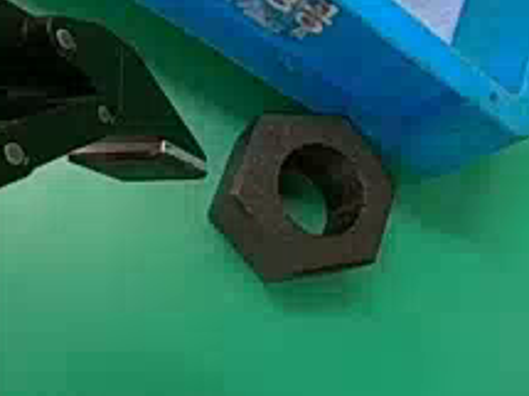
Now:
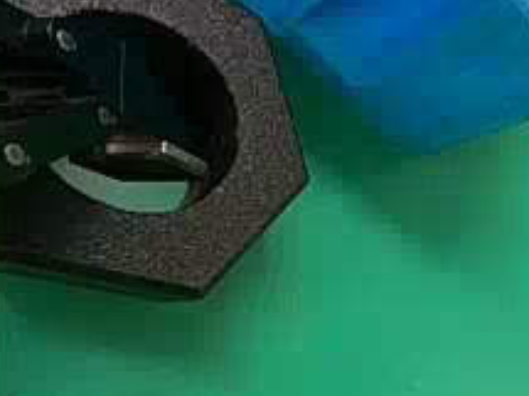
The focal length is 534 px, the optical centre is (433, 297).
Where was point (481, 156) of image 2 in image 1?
[474, 162]
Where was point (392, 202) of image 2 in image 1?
[422, 207]
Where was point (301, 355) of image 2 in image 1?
[386, 310]
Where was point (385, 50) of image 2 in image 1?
[407, 128]
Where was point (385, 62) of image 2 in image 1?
[408, 134]
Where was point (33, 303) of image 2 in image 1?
[252, 302]
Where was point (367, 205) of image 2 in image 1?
[408, 212]
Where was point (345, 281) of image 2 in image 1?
[403, 262]
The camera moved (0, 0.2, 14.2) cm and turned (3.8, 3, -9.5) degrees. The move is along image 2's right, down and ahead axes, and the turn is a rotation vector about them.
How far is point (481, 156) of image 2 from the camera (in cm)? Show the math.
Same point in image 1: (474, 162)
Lens distortion: small
With the camera's turn undone = (474, 162) rotated by (-3.8, -3, 9.5) degrees = (464, 206)
Shift in y = 206 − 156 = 50 px
Pixels from centre = 206 − 297 = -91 px
Depth = (focal length × move down − pixels from centre × move ahead) / shift = (534 × 0.2 − (-91) × 14.2) / 50 = (106.8 − (-1292.2)) / 50 = 1399 / 50 = 28.0 cm
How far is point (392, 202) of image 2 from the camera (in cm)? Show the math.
Same point in image 1: (422, 207)
Lens distortion: small
With the camera's turn undone = (422, 207) rotated by (-3.8, -3, 9.5) degrees = (406, 240)
Shift in y = 240 − 202 = 38 px
Pixels from centre = 240 − 297 = -57 px
Depth = (focal length × move down − pixels from centre × move ahead) / shift = (534 × 0.2 − (-57) × 14.2) / 38 = (106.8 − (-809.4)) / 38 = 916.2 / 38 = 24.1 cm
